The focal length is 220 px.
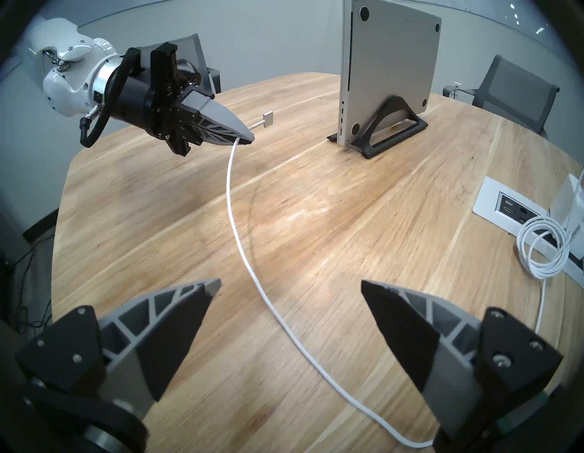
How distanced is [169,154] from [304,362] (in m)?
0.426

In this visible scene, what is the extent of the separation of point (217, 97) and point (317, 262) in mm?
677

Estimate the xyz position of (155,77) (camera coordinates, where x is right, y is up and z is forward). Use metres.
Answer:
(-0.130, 0.140, 0.191)

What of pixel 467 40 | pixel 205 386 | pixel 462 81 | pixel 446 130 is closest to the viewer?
pixel 205 386

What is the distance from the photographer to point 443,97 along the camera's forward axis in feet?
2.077

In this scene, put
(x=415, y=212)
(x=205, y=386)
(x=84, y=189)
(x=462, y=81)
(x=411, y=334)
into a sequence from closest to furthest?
(x=411, y=334) < (x=205, y=386) < (x=415, y=212) < (x=84, y=189) < (x=462, y=81)

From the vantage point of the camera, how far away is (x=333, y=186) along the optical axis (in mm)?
316

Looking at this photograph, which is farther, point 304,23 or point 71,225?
point 304,23

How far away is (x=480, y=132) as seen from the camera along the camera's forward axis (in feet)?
1.482

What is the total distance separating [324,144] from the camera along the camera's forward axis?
0.406m

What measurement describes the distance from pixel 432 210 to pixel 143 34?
6.490 feet

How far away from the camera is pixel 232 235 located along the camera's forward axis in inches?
10.24

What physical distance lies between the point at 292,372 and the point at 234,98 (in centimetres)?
71.0

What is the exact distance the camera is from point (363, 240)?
0.245 m

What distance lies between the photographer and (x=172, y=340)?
0.073 m

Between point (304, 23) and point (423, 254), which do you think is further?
point (304, 23)

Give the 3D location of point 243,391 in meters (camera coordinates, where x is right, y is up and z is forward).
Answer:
(-0.034, -0.126, 0.150)

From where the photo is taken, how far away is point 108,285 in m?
0.214

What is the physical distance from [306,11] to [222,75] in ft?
3.230

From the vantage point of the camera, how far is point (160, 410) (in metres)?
0.137

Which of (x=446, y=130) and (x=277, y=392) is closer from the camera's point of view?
(x=277, y=392)

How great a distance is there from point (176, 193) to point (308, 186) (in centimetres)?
19.8

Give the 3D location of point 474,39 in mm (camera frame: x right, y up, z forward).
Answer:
(1584, 1548, 1377)
